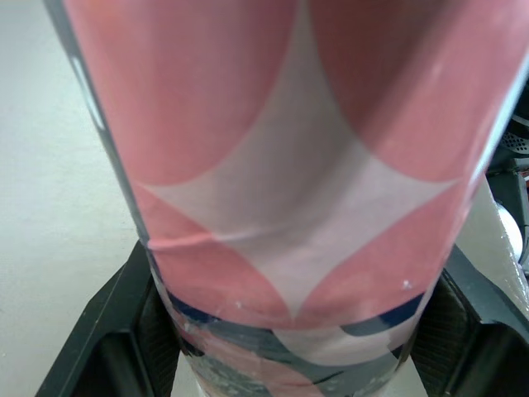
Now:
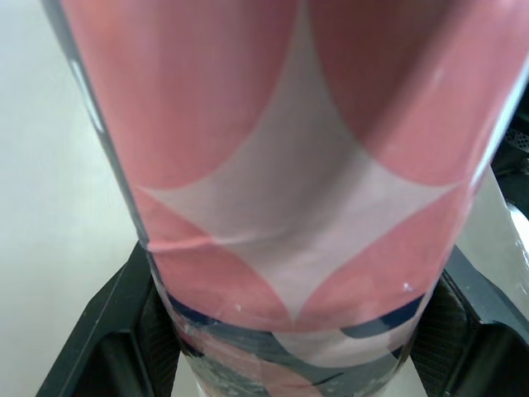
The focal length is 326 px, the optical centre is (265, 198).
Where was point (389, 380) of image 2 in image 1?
on the gripper
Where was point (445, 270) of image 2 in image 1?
on the gripper
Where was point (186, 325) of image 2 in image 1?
on the gripper
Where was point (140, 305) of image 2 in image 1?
on the gripper
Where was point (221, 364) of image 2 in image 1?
on the gripper
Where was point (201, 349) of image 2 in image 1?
on the gripper
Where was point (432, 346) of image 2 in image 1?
on the gripper
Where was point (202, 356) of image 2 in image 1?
on the gripper
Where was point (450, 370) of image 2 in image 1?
on the gripper
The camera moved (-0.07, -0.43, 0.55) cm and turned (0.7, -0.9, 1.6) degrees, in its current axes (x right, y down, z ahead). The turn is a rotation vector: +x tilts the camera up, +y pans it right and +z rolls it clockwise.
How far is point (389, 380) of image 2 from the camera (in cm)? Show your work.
In image 1: it moves with the camera, so can't triangulate
Depth ≈ 7.1 cm
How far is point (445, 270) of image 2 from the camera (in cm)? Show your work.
In image 1: it moves with the camera, so can't triangulate
Depth ≈ 6.6 cm
